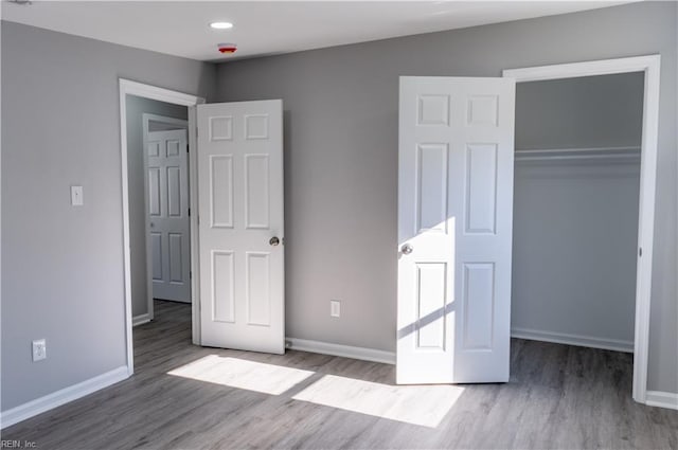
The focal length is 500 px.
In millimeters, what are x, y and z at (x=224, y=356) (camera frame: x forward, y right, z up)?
(4121, -943, -1077)

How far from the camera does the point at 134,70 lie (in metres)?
3.72

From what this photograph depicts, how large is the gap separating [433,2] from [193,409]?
286 centimetres

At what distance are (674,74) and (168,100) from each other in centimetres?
352

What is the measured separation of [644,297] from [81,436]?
134 inches

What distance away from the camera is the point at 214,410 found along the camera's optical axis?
310cm

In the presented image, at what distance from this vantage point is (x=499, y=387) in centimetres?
342

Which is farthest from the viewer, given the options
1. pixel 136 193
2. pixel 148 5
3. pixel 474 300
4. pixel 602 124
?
pixel 136 193

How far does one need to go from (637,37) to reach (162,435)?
3.63 metres

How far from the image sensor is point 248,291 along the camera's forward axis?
4207 millimetres

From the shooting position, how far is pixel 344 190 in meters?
4.00

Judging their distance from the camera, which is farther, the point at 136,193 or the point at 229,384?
the point at 136,193

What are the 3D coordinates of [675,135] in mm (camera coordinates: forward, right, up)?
(2988, 2001, 536)

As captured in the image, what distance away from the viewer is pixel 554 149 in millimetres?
4320

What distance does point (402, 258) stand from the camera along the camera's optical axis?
3422mm

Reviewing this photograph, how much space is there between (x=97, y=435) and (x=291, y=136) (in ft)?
8.36

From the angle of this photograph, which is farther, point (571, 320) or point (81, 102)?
point (571, 320)

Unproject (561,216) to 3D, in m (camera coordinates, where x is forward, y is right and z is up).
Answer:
(4.34, 1.93, 0.07)

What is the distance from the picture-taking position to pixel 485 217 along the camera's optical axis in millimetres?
3385

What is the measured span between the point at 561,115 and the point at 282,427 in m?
3.35

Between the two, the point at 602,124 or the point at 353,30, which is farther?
the point at 602,124

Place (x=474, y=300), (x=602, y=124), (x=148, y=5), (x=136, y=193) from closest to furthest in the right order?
1. (x=148, y=5)
2. (x=474, y=300)
3. (x=602, y=124)
4. (x=136, y=193)

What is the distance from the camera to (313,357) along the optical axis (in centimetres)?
407
